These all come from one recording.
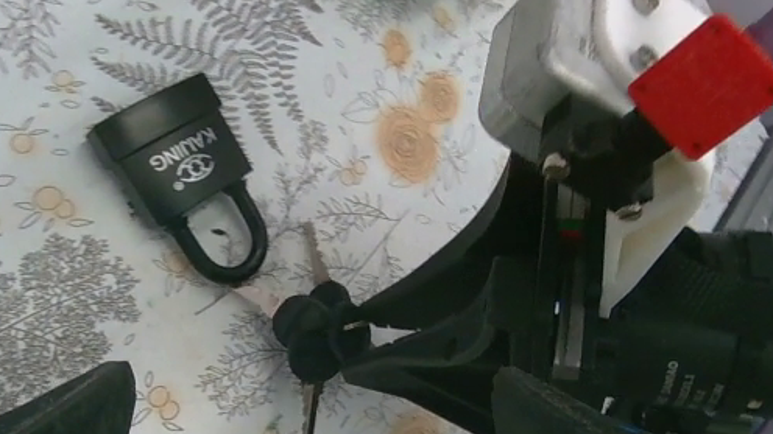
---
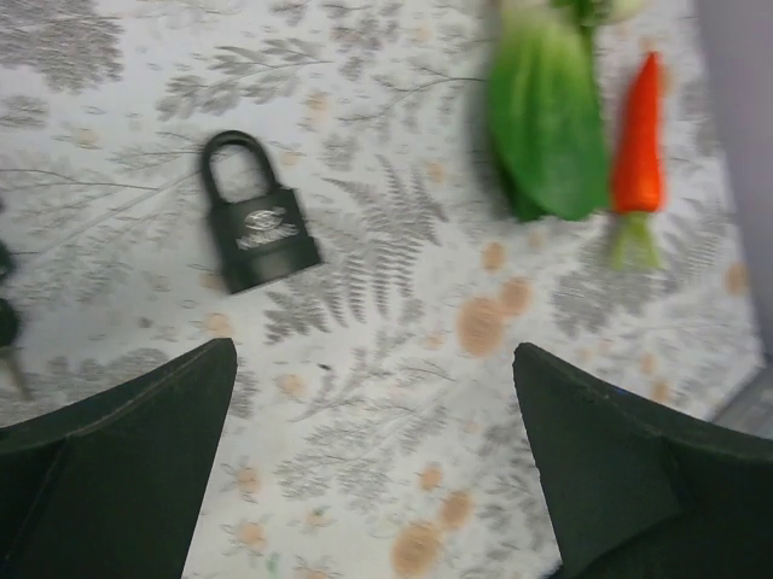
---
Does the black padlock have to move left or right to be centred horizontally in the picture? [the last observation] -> right
